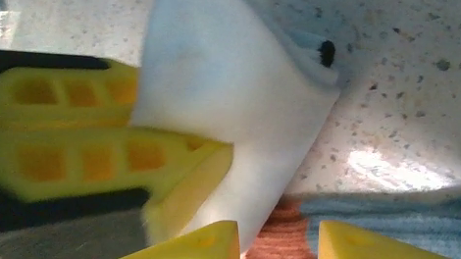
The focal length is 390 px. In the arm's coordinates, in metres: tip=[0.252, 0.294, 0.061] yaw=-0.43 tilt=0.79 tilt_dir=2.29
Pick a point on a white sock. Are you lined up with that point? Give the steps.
White sock: pixel (237, 105)
Where the gripper would land if it went straight down: (378, 181)
Offset right in the picture ≈ -0.015 m
Offset up in the picture ≈ 0.032 m
Picture right, in the arm's axes = (cos(yaw), sin(yaw)) = (cos(-0.43), sin(-0.43)) = (0.909, -0.417)
Picture up, in the arm's axes = (-sin(yaw), cos(yaw)) = (0.417, 0.909)
Move = offset right × picture right + offset up × picture up = -0.015 × (0.909, -0.417) + 0.032 × (0.417, 0.909) = (0.000, 0.035) m
Goal = tip + move = (0.252, 0.294) + (0.000, 0.035) = (0.252, 0.329) m
Length of the move = √(0.000² + 0.035²) = 0.035 m
Lined up (within 0.02 m)? 0.035 ≥ 0.02, so no
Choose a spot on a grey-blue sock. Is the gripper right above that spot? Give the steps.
Grey-blue sock: pixel (429, 217)
Where the gripper would land if it went straight down: (378, 181)
Offset right in the picture ≈ 0.021 m
Offset up in the picture ≈ -0.001 m
Picture right, in the arm's axes = (cos(yaw), sin(yaw)) = (cos(-0.43), sin(-0.43)) = (0.909, -0.417)
Picture up, in the arm's axes = (-sin(yaw), cos(yaw)) = (0.417, 0.909)
Move = offset right × picture right + offset up × picture up = 0.021 × (0.909, -0.417) + (-0.001) × (0.417, 0.909) = (0.019, -0.010) m
Goal = tip + move = (0.252, 0.294) + (0.019, -0.010) = (0.271, 0.284) m
Length of the move = √(0.019² + (-0.010)²) = 0.021 m
Lined up (within 0.02 m)? 0.021 ≥ 0.02, so no
